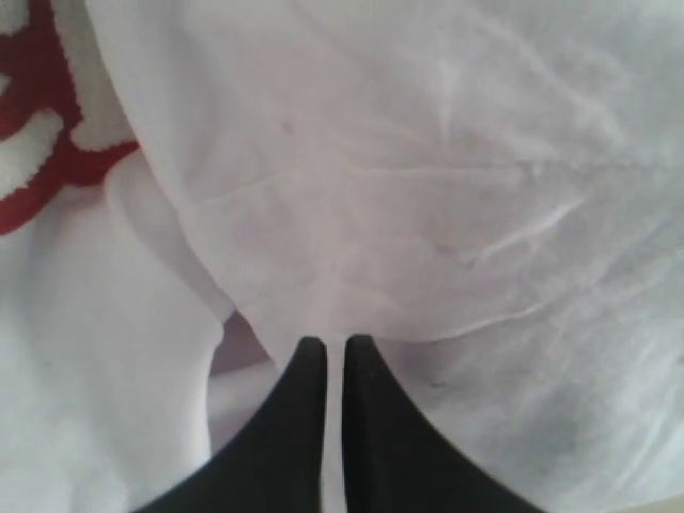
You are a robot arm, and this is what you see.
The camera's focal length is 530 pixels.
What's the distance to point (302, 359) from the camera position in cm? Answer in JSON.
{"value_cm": 10.3}
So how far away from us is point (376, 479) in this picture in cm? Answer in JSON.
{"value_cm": 6.6}
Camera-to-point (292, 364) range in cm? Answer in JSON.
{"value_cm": 10.0}
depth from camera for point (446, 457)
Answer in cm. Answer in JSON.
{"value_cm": 7.2}
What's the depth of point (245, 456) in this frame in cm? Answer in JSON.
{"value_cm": 7.1}
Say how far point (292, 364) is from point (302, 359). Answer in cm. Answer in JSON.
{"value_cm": 0.3}
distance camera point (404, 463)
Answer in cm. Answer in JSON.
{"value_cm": 7.0}
